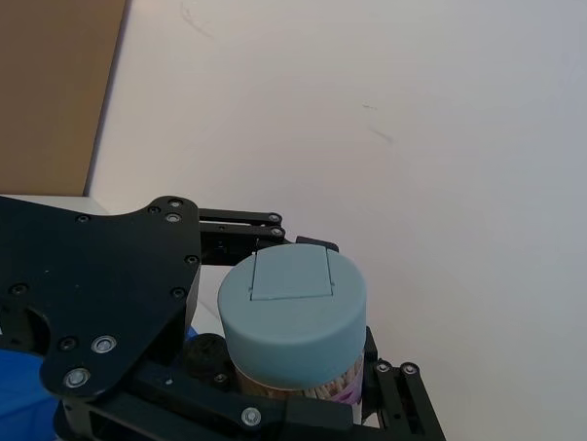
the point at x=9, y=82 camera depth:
24.6 inches
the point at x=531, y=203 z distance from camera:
13.9 inches
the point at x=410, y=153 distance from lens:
16.5 inches
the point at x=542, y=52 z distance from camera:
13.6 inches
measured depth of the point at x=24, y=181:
28.2 inches
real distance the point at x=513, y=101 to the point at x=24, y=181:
31.5 inches
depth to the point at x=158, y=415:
3.6 inches
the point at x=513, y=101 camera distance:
14.2 inches
